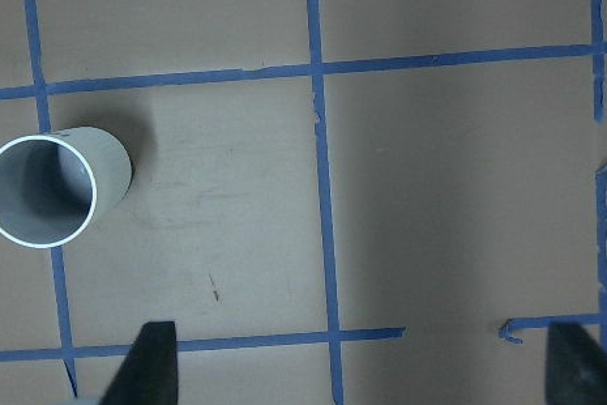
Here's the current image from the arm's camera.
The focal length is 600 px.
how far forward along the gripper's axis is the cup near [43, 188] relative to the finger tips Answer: About 35.1cm.
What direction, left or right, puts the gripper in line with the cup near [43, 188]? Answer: For the cup near [43, 188], it's left.
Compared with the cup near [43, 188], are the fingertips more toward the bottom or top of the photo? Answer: The fingertips are nearer the bottom of the photo than the cup near [43, 188].
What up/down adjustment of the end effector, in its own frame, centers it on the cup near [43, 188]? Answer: It's 3.8cm down in the gripper's frame.
